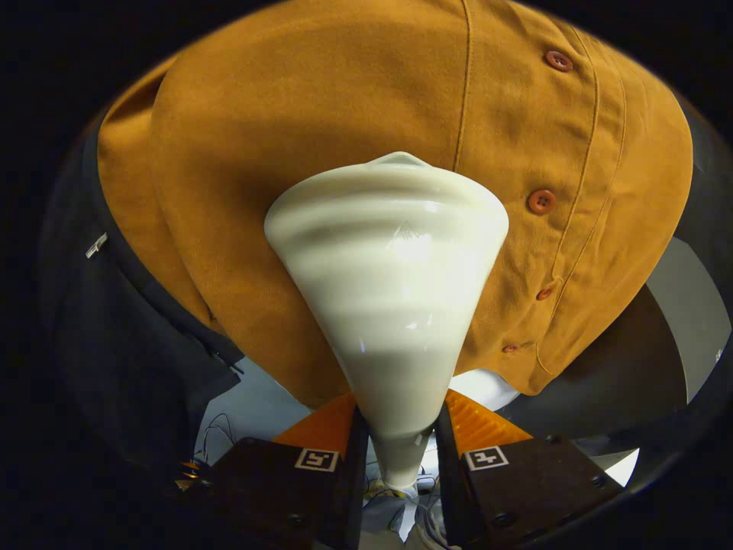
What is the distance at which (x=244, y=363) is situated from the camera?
3.772 ft

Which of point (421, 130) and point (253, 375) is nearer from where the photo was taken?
point (421, 130)

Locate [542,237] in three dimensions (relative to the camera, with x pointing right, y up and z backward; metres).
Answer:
(0.091, 0.024, -0.106)

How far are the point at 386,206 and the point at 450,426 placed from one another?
105 millimetres

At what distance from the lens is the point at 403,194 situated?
7.7 centimetres

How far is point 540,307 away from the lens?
5.59 inches

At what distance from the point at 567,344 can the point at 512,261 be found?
148 millimetres

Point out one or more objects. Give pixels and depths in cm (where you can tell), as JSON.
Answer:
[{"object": "mustard-brown shirt", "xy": [366, 114], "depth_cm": 7.0}, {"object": "garment steamer", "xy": [389, 283], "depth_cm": 8.1}, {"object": "dark garment", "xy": [130, 359]}]

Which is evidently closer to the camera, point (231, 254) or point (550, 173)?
point (550, 173)

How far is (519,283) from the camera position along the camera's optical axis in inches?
4.93

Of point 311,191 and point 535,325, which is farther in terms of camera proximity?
point 535,325

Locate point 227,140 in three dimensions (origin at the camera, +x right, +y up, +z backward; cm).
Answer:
(-5.6, 5.9, -7.1)

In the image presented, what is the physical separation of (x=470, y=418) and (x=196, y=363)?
1.170 metres

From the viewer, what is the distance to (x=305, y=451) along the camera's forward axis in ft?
0.212

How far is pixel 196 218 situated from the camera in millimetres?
94

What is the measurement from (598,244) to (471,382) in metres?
0.191

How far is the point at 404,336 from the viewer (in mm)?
84

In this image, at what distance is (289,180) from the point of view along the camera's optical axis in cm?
8.6
